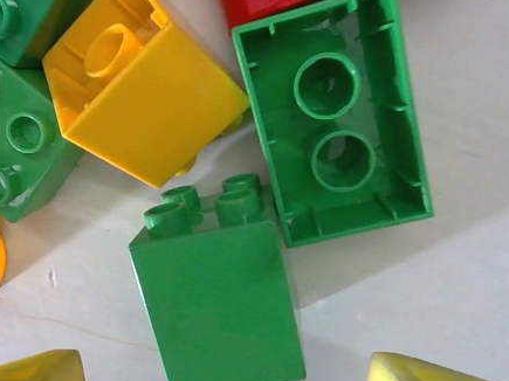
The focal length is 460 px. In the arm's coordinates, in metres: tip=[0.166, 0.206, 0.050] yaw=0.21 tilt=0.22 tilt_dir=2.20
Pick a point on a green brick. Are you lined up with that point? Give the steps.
Green brick: at (217, 303)
Going straight down, the gripper lands at: (229, 352)
Gap right in the picture: about -0.003 m
Gap up in the picture: about 0.012 m
Picture right, in the arm's axes = (cos(yaw), sin(yaw)) = (cos(0.21), sin(0.21)) = (0.978, 0.208)
Picture up, in the arm's axes = (-sin(yaw), cos(yaw)) = (-0.208, 0.978)
Move = gap right * picture right + gap up * picture up = -0.003 * (0.978, 0.208) + 0.012 * (-0.208, 0.978) = (-0.005, 0.011) m
New position = tip + move = (0.166, 0.206) + (-0.005, 0.011) = (0.161, 0.217) m
Distance to move = sqrt((-0.005)^2 + 0.011^2) = 0.012 m
Lined up (within 0.02 m)? 0.012 < 0.02, so yes
